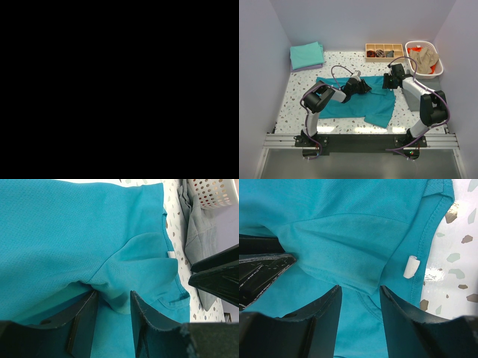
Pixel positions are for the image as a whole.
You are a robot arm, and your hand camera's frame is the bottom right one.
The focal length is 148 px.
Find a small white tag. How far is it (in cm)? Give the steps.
Position in the image: (411, 266)
Opposite edges: (408, 278), (415, 256)
Span in the image = √((415 − 408)² + (278 − 256)²) = 23 px
Actual span ≈ 2.8 cm
Distance from the camera = focal length × actual span ÷ span in the image = 148 × 2.8 ÷ 23 = 18.0 cm
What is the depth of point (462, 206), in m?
0.152
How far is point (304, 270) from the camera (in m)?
0.212
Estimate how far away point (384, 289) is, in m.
0.129
